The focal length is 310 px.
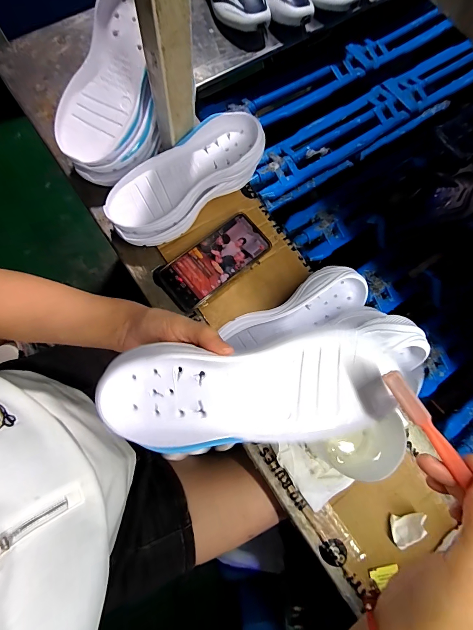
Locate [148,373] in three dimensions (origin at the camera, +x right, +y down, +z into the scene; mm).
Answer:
(-72, 48, 252)

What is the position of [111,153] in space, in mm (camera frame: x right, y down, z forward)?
(-175, -226, 433)

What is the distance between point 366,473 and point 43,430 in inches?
13.02

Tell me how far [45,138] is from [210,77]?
29.9 centimetres

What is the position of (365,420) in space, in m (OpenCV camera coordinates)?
(0.109, 0.090, 0.262)

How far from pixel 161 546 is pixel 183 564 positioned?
0.05 meters

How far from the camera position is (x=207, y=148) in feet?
1.44

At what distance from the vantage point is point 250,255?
1.525 ft

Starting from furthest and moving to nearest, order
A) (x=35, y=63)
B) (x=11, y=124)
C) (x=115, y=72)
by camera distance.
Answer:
(x=11, y=124) > (x=35, y=63) > (x=115, y=72)

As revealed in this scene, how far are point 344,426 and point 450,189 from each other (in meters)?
0.48

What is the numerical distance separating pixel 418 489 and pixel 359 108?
0.68 m

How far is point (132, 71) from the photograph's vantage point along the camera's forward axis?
420mm

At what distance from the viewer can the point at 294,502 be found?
413 millimetres

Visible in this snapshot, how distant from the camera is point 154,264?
1.520 feet

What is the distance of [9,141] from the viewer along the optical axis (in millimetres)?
1356

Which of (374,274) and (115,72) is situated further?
(374,274)

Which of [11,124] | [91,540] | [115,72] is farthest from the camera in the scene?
[11,124]

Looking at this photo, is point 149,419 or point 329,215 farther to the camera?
point 329,215

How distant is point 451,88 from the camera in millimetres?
644

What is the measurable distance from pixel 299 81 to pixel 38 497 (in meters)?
0.77

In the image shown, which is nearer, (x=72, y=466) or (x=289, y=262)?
(x=72, y=466)

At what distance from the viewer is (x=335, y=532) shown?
402 millimetres

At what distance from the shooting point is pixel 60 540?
0.752ft
